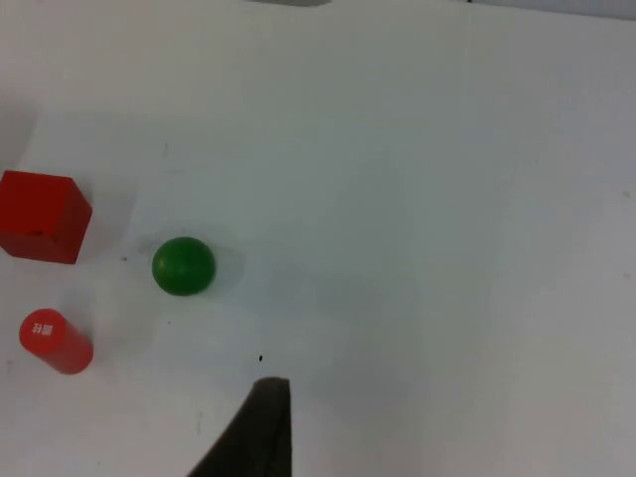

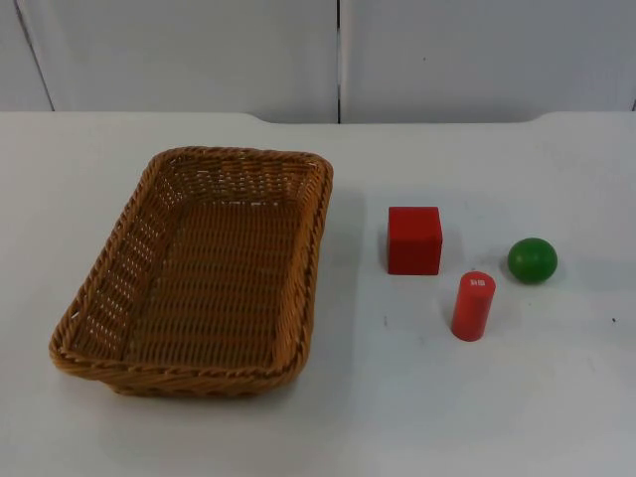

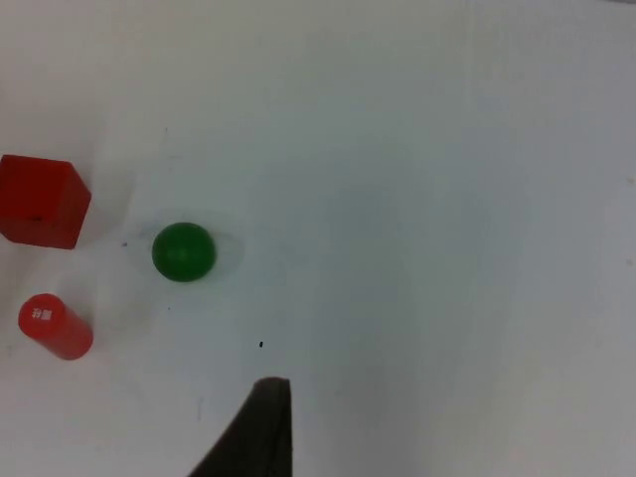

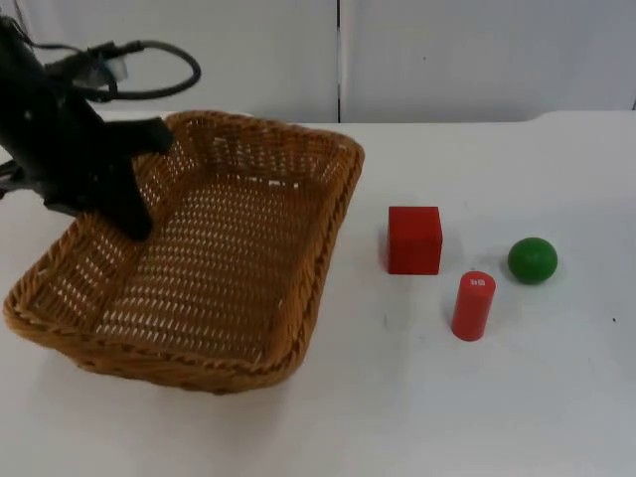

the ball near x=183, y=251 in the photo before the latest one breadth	1.7 inches
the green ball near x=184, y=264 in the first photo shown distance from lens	16.5 inches
